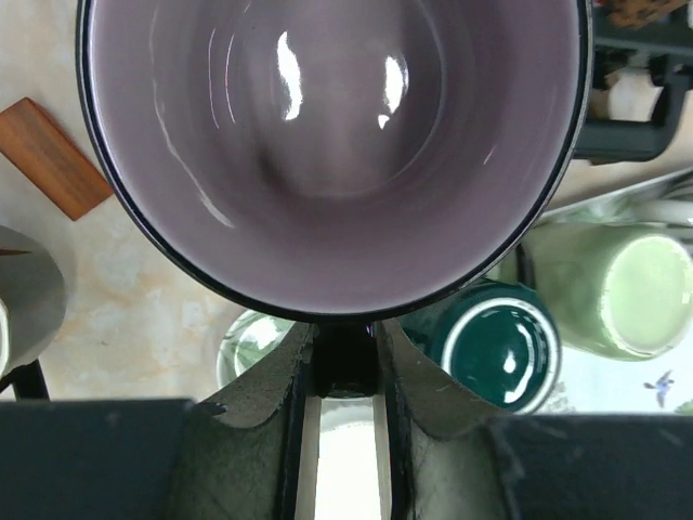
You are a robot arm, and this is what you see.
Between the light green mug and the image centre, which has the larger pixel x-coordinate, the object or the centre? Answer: The object
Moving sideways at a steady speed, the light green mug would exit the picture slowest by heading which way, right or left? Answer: Left
